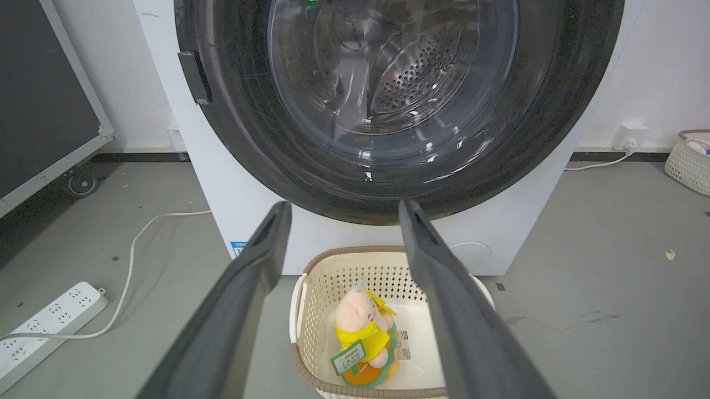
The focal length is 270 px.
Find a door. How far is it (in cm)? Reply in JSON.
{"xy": [388, 183], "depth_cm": 40.7}
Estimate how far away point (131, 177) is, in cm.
103.5
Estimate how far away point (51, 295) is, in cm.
62.3
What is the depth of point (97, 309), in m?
0.588
